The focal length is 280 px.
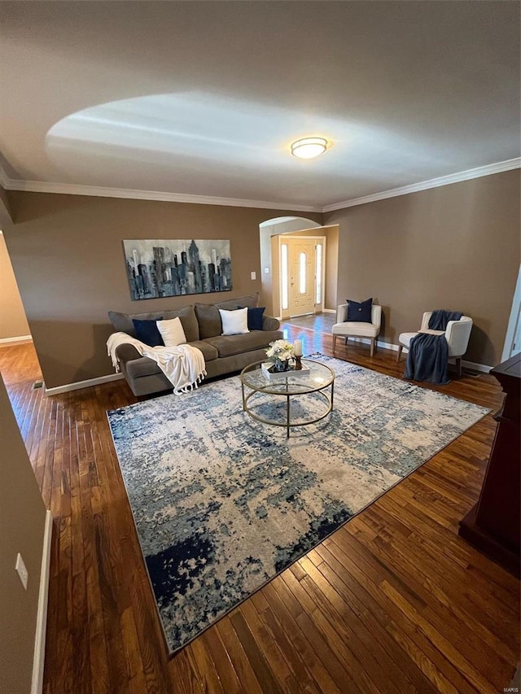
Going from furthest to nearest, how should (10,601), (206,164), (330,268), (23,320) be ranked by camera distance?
(330,268) > (23,320) > (206,164) > (10,601)

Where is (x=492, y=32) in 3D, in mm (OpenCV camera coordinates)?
(1052, -1423, 1251)

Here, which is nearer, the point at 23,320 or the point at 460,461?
the point at 460,461

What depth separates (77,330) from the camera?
3607mm

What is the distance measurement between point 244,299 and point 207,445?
2689mm

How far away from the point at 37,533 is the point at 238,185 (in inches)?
153

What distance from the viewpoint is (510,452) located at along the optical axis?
131 centimetres

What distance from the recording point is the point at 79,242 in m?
3.43

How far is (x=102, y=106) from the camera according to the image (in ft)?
5.57

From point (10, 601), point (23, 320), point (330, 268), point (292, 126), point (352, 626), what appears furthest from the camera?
point (330, 268)

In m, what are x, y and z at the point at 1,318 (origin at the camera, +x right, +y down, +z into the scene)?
(-5.56, -0.61, 5.93)

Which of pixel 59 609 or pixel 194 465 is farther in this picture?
pixel 194 465

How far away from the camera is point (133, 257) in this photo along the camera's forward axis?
3.79 meters

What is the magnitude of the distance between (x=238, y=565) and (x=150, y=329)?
281 centimetres

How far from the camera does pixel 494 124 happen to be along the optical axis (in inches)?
84.6

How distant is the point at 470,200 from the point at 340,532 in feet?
13.6

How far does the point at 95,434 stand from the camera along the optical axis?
2670 mm

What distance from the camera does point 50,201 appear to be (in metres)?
3.20

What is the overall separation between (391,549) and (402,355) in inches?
136

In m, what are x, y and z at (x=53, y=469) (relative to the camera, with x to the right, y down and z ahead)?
(-1.69, 0.99, 2.25)

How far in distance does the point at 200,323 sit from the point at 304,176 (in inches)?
92.2

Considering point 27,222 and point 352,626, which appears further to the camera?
point 27,222

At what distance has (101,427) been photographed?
9.14ft
